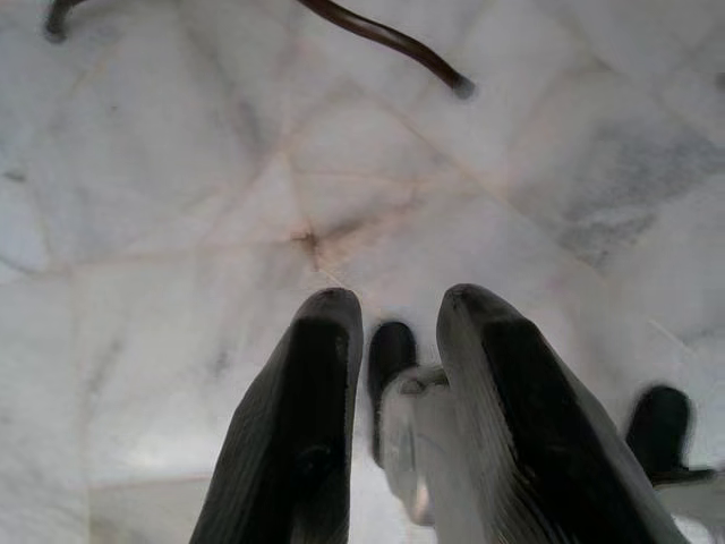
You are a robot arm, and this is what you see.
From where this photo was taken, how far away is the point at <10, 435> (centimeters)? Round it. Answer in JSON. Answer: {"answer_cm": 66}
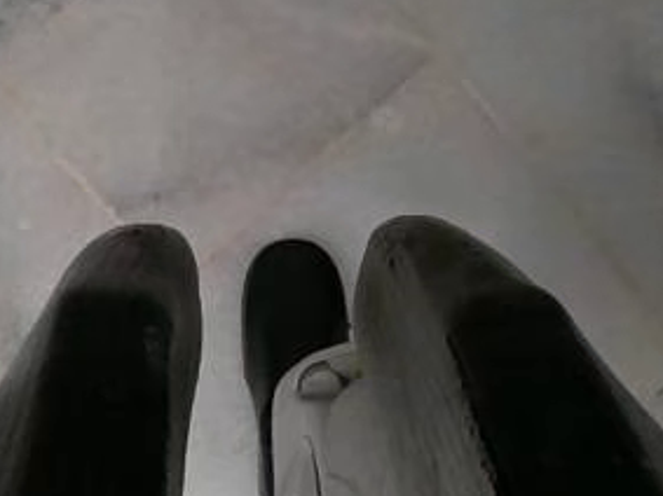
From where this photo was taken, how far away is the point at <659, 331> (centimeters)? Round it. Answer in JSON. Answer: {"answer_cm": 70}
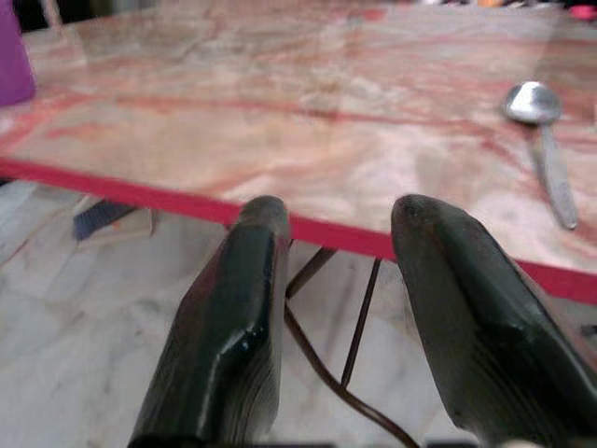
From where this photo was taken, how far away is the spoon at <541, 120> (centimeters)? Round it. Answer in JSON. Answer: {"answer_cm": 27}
